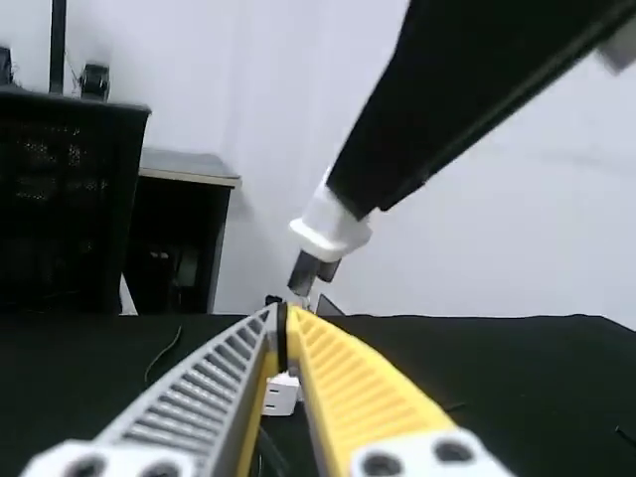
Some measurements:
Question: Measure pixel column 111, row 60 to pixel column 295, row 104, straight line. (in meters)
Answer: 0.642

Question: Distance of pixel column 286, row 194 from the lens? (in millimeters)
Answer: 1878

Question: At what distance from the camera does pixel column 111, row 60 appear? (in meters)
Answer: 1.517

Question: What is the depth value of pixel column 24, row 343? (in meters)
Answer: 0.339

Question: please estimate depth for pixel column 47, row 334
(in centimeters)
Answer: 35.7

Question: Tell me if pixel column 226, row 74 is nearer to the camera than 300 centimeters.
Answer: yep

